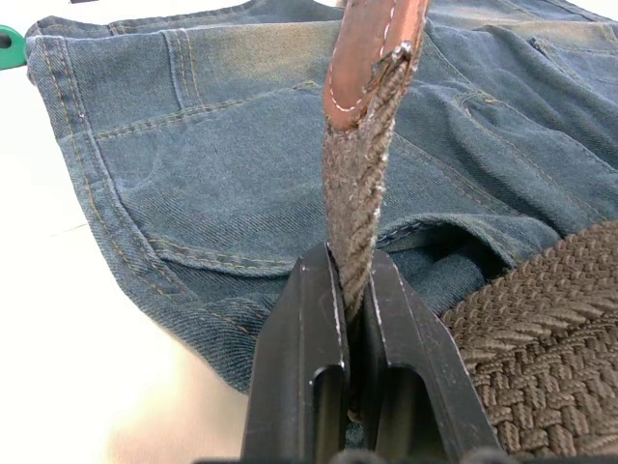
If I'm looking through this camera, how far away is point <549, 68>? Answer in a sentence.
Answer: Relative to the camera, point <549, 68> sits at a depth of 25.2 centimeters.
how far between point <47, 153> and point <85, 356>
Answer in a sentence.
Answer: The vector from point <47, 153> to point <85, 356> has a length of 12.7 centimeters.
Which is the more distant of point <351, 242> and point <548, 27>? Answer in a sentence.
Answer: As for point <351, 242> and point <548, 27>, the farther away is point <548, 27>.
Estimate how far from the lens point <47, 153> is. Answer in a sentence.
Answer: The distance between the lens and point <47, 153> is 19.0 centimeters.
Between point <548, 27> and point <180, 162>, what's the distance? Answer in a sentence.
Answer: The segment joining point <548, 27> and point <180, 162> has a length of 35.9 centimeters.
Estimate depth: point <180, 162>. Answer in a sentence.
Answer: The estimated depth of point <180, 162> from the camera is 17.5 centimeters.
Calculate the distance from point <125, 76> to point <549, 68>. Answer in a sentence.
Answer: A straight line from point <125, 76> to point <549, 68> would be 27.5 centimeters long.
